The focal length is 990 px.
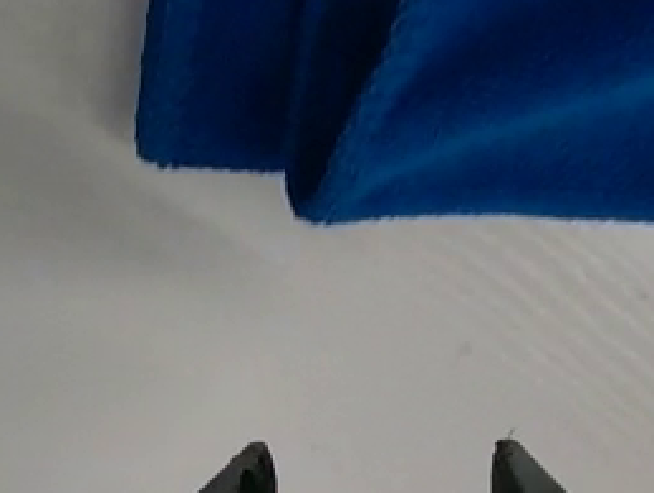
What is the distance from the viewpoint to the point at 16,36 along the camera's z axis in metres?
0.149

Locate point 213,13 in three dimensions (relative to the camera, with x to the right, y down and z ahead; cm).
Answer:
(-1.6, -3.3, 14.6)

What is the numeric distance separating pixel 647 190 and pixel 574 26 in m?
0.041

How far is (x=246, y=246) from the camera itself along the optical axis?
0.604 ft

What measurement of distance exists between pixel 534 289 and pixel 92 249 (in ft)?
0.308

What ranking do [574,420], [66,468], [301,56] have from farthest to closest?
[574,420], [66,468], [301,56]

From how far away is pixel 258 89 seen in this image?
156 millimetres

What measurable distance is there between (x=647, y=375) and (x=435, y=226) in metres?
0.086

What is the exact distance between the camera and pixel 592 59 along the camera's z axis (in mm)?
157

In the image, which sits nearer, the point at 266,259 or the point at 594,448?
the point at 266,259

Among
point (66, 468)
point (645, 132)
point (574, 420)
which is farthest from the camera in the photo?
point (574, 420)

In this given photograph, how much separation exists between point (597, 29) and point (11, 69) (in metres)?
0.090

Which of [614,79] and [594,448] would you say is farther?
[594,448]

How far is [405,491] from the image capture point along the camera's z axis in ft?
0.814

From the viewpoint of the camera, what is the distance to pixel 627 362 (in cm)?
23.7

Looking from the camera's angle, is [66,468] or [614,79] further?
[66,468]

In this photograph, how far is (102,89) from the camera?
15.8cm

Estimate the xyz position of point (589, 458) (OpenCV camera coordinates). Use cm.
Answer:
(7.2, 5.8, 26.0)

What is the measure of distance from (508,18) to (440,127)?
1.9cm

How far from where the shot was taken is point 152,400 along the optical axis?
20.4cm

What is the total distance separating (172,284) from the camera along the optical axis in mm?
186

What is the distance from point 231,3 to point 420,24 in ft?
0.091

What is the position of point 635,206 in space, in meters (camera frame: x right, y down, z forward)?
(0.058, -0.008, 0.181)
